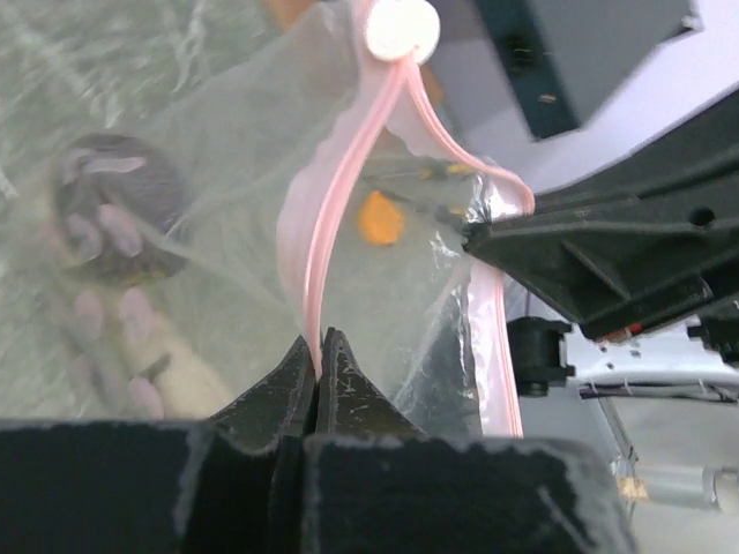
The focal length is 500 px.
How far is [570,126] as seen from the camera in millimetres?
373

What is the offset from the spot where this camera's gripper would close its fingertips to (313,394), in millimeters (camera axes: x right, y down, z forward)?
(2, 4, -55)

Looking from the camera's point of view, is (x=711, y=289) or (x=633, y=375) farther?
(x=633, y=375)

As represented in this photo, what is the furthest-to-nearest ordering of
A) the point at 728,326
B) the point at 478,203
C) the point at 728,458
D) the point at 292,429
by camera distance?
the point at 728,458, the point at 728,326, the point at 478,203, the point at 292,429

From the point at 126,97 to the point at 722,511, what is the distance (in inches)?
39.29

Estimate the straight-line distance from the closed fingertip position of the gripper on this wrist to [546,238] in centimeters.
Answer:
8.9

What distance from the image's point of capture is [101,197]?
1.269 ft

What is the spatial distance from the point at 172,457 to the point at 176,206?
433 mm

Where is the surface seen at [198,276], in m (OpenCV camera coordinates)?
(-0.152, -0.001, 0.434)

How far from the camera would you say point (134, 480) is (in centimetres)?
3.1

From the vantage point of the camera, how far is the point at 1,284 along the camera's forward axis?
1.076 ft

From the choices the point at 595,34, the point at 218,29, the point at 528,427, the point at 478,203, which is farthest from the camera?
the point at 528,427

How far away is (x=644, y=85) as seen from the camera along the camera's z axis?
0.64m

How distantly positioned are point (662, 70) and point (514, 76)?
355 mm

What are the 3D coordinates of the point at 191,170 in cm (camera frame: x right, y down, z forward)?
(-16.1, -9.6, 44.2)

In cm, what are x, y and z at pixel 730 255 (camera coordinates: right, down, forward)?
(13.5, -0.8, 19.0)

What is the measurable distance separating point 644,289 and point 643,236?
2.5 cm

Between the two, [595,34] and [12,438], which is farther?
[595,34]

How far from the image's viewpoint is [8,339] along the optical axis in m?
0.33

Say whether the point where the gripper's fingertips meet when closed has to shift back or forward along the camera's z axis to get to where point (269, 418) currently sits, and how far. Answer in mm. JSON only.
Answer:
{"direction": "back", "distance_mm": 69}

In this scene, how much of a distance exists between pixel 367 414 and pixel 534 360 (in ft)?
1.65

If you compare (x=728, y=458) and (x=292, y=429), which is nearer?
(x=292, y=429)

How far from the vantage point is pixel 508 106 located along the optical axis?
74.3cm

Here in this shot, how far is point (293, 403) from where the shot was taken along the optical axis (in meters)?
0.09

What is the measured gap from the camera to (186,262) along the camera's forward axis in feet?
1.41

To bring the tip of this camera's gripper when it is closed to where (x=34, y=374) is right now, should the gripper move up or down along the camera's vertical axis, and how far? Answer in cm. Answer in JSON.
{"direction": "down", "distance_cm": 4.9}
